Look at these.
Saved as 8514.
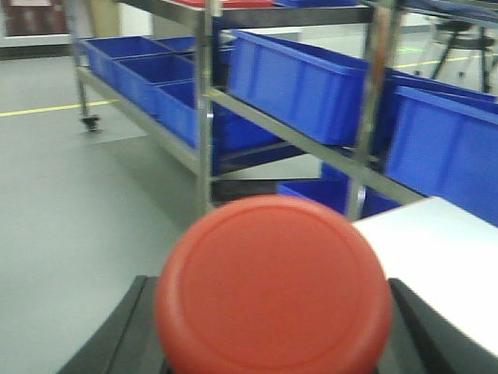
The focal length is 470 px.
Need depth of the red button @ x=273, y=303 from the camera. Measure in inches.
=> 3.0 inches
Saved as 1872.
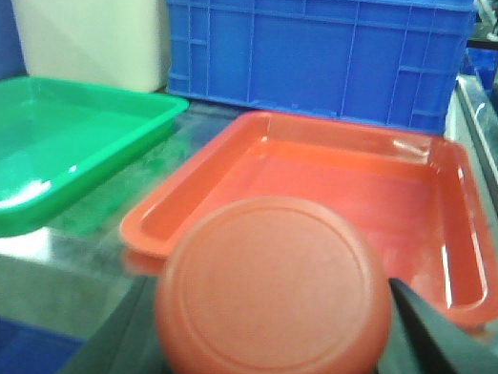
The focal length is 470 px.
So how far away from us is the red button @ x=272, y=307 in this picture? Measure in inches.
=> 3.1 inches
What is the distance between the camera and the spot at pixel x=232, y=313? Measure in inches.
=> 3.1 inches
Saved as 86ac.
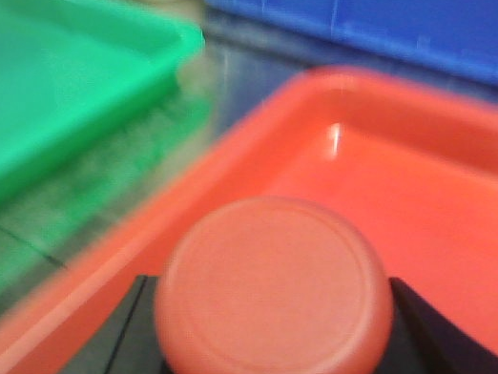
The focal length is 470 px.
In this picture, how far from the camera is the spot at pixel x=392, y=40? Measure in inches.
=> 13.9 inches
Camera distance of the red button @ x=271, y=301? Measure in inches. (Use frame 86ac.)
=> 3.0 inches
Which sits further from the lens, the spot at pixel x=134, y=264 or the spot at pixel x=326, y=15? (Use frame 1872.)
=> the spot at pixel x=326, y=15
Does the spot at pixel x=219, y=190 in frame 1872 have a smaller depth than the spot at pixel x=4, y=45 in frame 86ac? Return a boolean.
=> false
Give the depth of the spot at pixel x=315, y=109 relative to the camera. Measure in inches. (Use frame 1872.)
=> 26.4 inches
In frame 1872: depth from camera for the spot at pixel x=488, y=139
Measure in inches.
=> 22.7 inches
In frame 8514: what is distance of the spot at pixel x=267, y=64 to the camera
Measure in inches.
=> 47.1 inches
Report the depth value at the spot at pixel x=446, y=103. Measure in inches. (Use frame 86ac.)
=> 10.3 inches
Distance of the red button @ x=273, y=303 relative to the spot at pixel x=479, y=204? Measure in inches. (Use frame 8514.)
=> 31.1 inches
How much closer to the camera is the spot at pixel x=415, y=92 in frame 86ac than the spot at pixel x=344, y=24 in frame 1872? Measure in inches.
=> 13.3 inches
